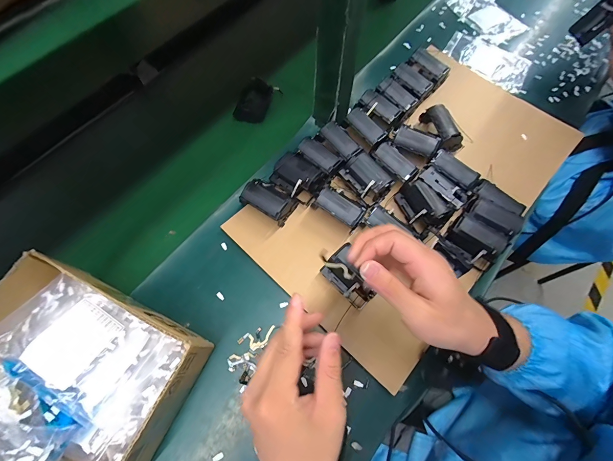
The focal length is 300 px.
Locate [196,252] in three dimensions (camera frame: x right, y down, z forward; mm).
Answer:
(-151, 31, 409)

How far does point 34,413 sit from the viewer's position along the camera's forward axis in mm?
277

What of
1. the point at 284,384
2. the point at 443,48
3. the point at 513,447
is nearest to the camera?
the point at 284,384

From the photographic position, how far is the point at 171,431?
1.081 ft

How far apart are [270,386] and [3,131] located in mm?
747

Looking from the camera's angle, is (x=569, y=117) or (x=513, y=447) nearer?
(x=513, y=447)

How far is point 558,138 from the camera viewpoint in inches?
20.59

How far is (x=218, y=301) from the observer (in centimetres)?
38.6

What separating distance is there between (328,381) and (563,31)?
0.777 metres

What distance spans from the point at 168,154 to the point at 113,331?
1.869 ft

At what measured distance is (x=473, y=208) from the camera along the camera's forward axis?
403 mm

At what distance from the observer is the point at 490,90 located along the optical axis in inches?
21.21

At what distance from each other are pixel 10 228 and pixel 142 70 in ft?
1.281

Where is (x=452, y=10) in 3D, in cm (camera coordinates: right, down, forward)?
(30.1, -45.5, 62.6)

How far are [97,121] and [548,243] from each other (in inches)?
42.00

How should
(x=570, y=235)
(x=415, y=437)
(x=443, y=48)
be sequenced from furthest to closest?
1. (x=570, y=235)
2. (x=443, y=48)
3. (x=415, y=437)

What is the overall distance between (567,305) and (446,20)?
1.092m

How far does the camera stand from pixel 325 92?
1.439ft

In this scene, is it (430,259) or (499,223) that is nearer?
(430,259)

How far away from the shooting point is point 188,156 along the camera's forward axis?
0.644 m

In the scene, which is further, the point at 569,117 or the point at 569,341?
the point at 569,117

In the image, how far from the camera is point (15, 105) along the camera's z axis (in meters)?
0.587

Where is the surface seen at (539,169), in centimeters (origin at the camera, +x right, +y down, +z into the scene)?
(45.0, -11.8, 59.0)
